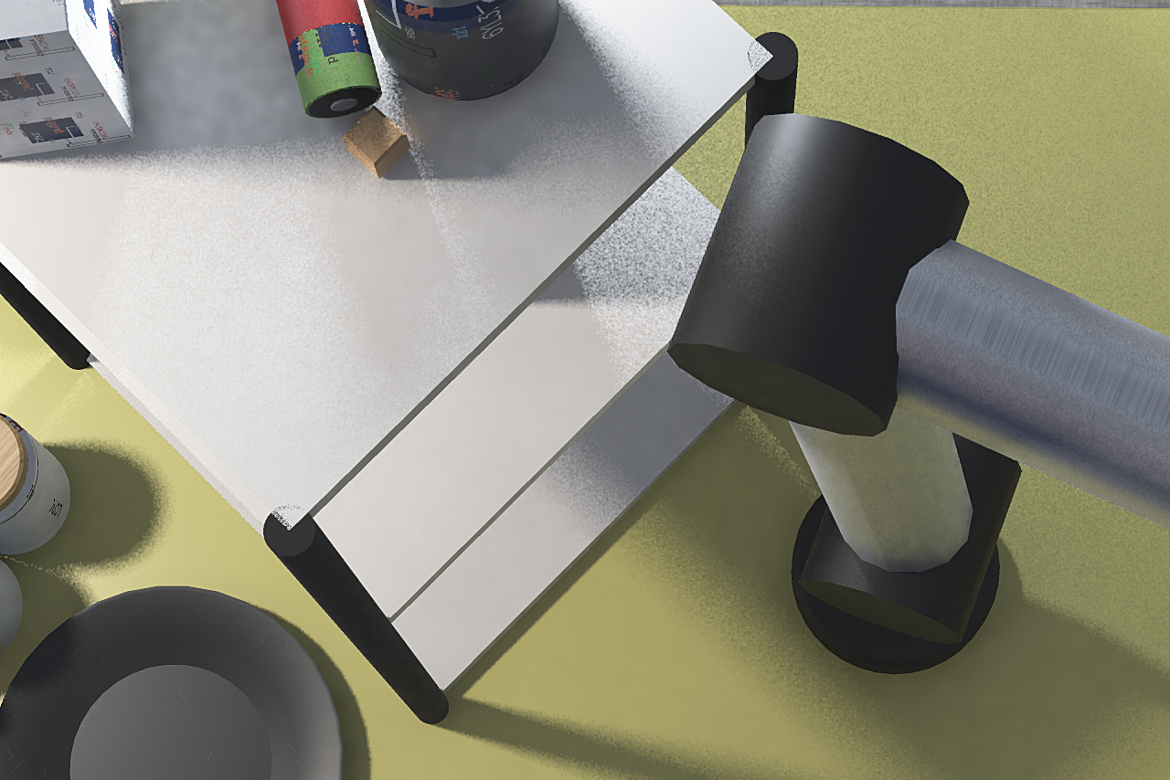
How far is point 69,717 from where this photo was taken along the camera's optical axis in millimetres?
1781

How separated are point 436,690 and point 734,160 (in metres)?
0.399

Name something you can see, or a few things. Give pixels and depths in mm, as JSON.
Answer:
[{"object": "block", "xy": [376, 142], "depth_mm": 1196}]

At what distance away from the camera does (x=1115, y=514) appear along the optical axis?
5.867 feet

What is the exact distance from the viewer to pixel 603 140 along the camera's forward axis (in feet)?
3.977

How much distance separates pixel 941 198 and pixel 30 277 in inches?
21.91

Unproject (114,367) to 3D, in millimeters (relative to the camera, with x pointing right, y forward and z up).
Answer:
(-244, 1511, 12)

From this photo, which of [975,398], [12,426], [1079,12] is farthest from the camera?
[1079,12]

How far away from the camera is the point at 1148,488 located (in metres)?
1.179

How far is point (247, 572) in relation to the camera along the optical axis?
5.917ft

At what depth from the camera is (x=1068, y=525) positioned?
1788 millimetres

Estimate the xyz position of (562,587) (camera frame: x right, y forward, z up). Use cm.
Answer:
(-1.4, 179.3, -12.2)

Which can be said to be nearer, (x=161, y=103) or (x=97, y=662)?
(x=161, y=103)

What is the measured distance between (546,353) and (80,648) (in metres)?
0.439

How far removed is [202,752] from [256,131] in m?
0.654

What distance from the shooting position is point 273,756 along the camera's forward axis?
69.79 inches

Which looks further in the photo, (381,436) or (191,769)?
(191,769)

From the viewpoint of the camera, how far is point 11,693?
1.771 meters
